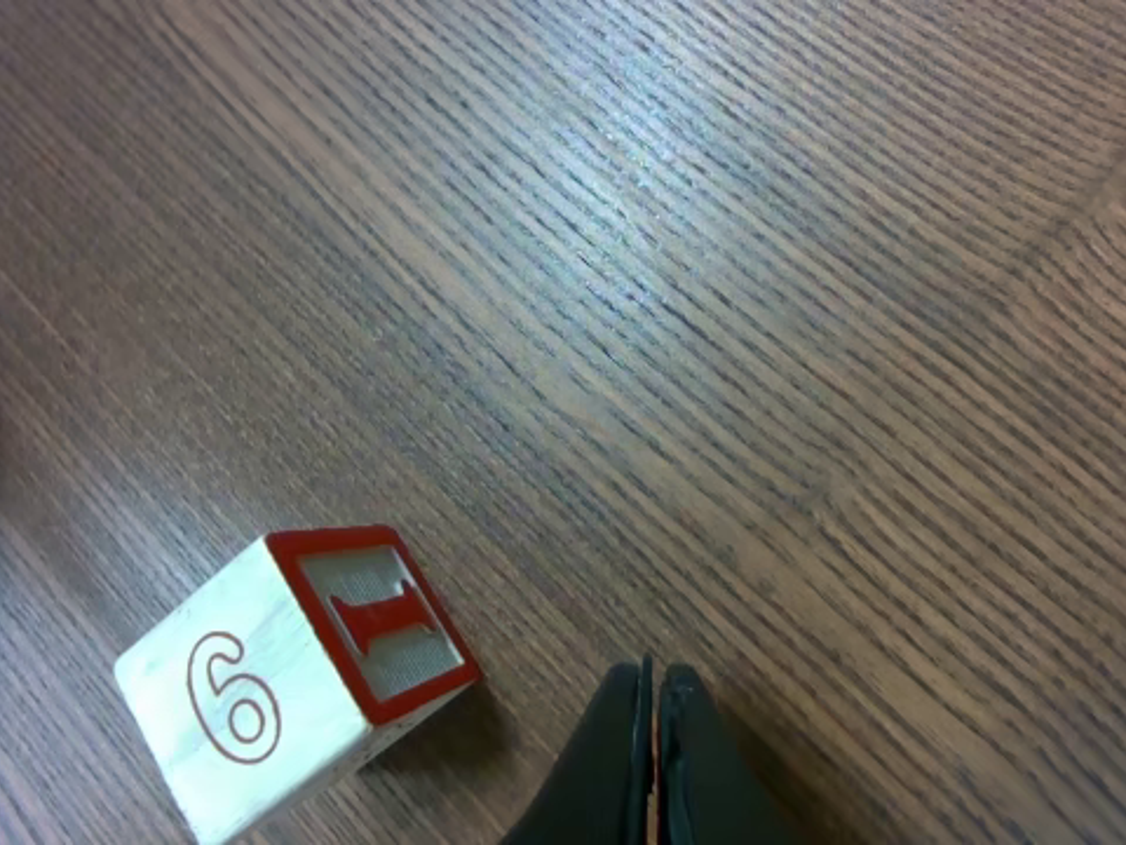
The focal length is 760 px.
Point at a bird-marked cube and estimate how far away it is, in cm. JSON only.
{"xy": [303, 658], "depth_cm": 9.6}
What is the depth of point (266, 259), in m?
0.139
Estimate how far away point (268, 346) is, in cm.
13.8
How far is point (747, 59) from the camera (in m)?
0.120
